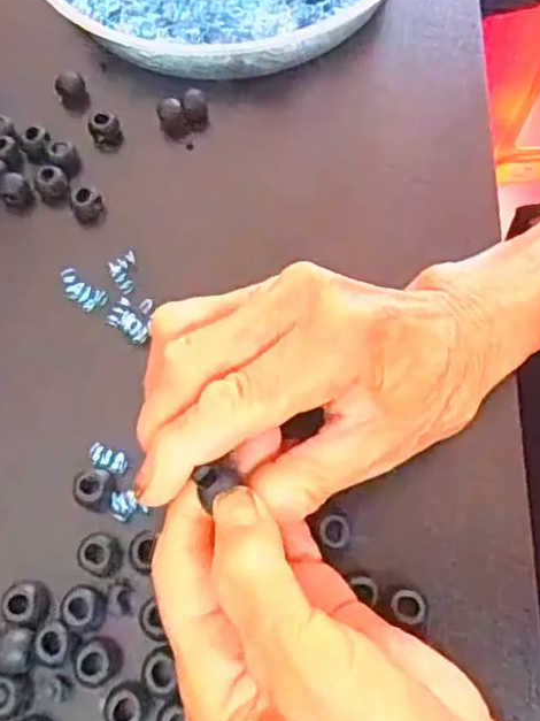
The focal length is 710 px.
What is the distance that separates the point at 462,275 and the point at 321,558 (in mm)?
121

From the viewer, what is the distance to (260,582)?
209mm

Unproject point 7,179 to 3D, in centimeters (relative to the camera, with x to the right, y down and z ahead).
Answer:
(-12.9, -8.9, 33.0)

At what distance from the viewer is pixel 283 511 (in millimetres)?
235

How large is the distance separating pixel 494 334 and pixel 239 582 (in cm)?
13.0

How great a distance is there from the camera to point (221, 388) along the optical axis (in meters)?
0.224

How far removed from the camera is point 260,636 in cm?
20.4

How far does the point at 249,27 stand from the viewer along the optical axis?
33.8 centimetres

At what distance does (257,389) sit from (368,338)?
0.038m

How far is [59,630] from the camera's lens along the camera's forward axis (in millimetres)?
269

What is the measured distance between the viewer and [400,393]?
0.784 feet

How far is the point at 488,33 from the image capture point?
30.70 inches

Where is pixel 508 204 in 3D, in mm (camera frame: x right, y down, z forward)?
(369, -248, 1107)

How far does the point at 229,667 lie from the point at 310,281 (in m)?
0.118

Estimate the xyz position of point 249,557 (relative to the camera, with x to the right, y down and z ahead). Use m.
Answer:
(-0.006, 0.054, 0.211)

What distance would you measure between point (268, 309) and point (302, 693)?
10.8 cm

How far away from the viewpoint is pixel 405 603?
27.1 cm

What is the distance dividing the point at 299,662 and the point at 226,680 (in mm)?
33
